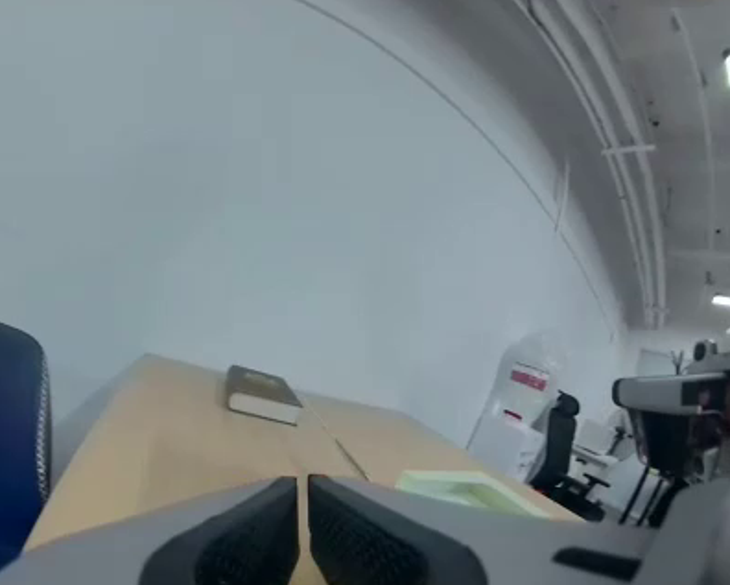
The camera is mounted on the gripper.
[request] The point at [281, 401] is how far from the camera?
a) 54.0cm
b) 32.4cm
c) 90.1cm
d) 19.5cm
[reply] a)
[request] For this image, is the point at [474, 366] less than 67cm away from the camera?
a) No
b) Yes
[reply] a)
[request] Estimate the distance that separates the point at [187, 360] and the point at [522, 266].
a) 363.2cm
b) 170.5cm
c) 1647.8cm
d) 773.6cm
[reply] b)
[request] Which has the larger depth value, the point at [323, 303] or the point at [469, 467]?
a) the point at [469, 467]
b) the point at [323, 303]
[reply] b)
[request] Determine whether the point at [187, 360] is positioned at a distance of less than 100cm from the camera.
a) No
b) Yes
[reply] b)
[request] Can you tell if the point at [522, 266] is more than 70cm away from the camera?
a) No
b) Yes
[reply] b)
